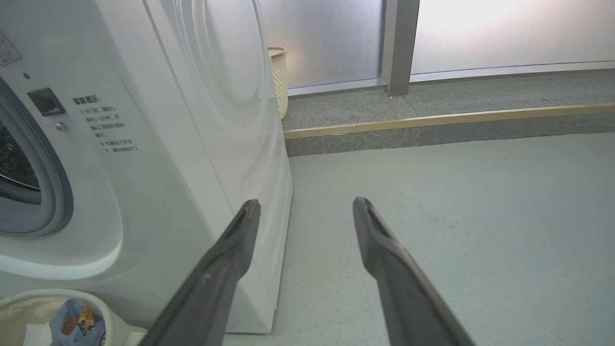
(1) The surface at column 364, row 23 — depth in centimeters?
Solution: 100.5 centimetres
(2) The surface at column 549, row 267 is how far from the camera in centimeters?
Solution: 50.0 centimetres
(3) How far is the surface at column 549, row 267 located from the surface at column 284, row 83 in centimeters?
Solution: 92.6 centimetres
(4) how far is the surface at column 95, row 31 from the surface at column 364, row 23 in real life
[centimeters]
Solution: 109.0 centimetres
